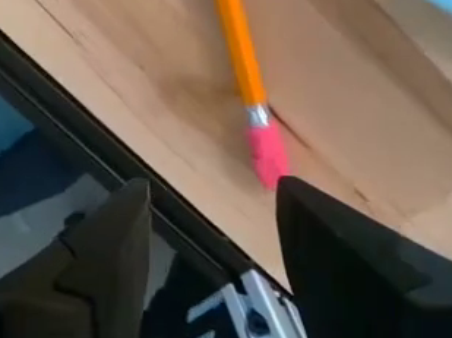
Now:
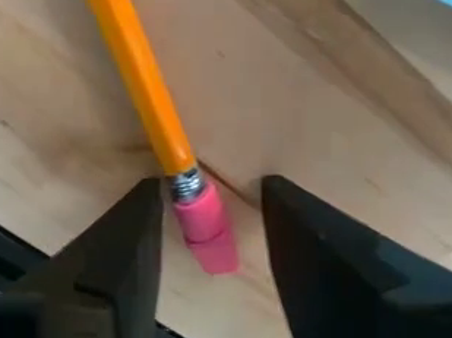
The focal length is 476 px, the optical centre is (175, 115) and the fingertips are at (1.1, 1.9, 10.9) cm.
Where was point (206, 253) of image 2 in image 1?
[264, 168]
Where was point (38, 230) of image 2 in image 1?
[150, 149]
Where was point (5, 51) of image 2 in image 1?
[151, 18]
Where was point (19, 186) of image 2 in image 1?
[144, 116]
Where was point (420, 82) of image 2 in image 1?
[430, 66]
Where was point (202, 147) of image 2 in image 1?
[271, 94]
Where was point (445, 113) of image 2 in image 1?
[447, 90]
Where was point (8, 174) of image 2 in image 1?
[137, 106]
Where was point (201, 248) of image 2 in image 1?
[261, 163]
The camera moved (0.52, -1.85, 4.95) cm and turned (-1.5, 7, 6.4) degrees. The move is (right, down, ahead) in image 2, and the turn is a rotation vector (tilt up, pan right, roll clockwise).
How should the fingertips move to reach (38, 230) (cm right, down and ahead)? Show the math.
In image 1: (150, 149)
Lens distortion: small
Without the rotation = (150, 149) rotated by (1.5, -7, -6.4) degrees = (95, 143)
Disparity in y = 143 - 230 = -87 px
Pixels from centre = 143 - 115 = 28 px
Depth = (focal length × move down - pixels from centre × move ahead) / disparity = (476 × (-1.85) - 28 × 4.95) / (-87) = (-880.6 - 138.6) / (-87) = -1019.2 / (-87) = 11.7 cm
Right of the camera = (x - centre x) × depth / focal length = (38 - 175) × 11.7 / 476 = -3.4 cm
Down from the camera = (y - centre y) × depth / focal length = (230 - 115) × 11.7 / 476 = 2.8 cm
Offset = (right, down, depth) - fingertips = (-3.4, 2.8, 11.7) - (1.1, 1.9, 10.9) = (-4.5, 0.9, 0.8) cm
Would closing now pinch that exact spot? maybe
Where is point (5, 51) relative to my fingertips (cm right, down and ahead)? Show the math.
In image 1: (151, 18)
Lens distortion: small
Without the rotation = (151, 18) rotated by (1.5, -7, -6.4) degrees = (80, 10)
Disparity in x = 80 - 5 = 75 px
Pixels from centre = 80 - 175 = -95 px
Depth = (focal length × move right - pixels from centre × move ahead) / disparity = (476 × 0.52 - (-95) × 4.95) / 75 = (247.52 - (-470.25)) / 75 = 717.77 / 75 = 9.6 cm
Right of the camera = (x - centre x) × depth / focal length = (5 - 175) × 9.6 / 476 = -3.4 cm
Down from the camera = (y - centre y) × depth / focal length = (51 - 115) × 9.6 / 476 = -1.3 cm
Offset = (right, down, depth) - fingertips = (-3.4, -1.3, 9.6) - (1.1, 1.9, 10.9) = (-4.5, -3.2, -1.3) cm
Would closing now pinch that exact spot? no
